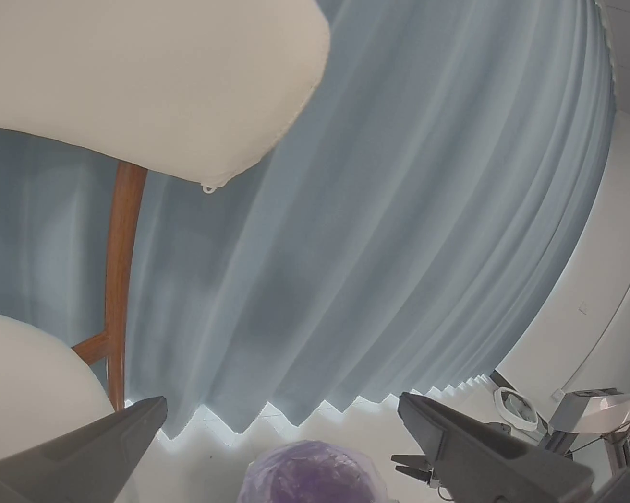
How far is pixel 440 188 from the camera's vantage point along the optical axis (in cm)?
48.4

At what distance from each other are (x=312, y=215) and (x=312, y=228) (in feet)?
0.07

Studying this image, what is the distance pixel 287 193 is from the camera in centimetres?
39.1

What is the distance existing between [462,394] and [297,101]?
1814 mm

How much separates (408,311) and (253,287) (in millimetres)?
466

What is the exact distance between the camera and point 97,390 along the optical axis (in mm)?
149

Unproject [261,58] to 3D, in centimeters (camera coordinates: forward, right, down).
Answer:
(10.1, -2.2, -9.2)

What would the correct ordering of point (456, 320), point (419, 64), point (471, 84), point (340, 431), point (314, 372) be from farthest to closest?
1. point (456, 320)
2. point (340, 431)
3. point (314, 372)
4. point (471, 84)
5. point (419, 64)

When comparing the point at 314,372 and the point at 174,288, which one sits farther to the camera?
the point at 314,372

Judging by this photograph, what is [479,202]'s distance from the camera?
1.950 feet

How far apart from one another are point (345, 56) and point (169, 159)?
0.35m

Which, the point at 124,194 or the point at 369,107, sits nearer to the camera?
the point at 124,194

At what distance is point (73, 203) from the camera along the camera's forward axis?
0.19 m

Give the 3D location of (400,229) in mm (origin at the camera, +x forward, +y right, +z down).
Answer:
(516, 179, -46)

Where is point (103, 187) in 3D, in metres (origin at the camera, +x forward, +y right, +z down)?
(0.198, -0.213, -0.072)

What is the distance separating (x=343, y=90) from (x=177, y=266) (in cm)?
37.3

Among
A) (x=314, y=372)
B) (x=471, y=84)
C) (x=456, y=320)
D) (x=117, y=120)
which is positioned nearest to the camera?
(x=117, y=120)

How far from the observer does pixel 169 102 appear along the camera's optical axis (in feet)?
0.36

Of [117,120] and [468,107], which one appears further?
[468,107]

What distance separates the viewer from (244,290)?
1.431 ft

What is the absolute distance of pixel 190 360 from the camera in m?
0.35

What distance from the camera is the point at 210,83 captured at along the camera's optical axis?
0.344ft

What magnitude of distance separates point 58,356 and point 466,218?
2.631 ft
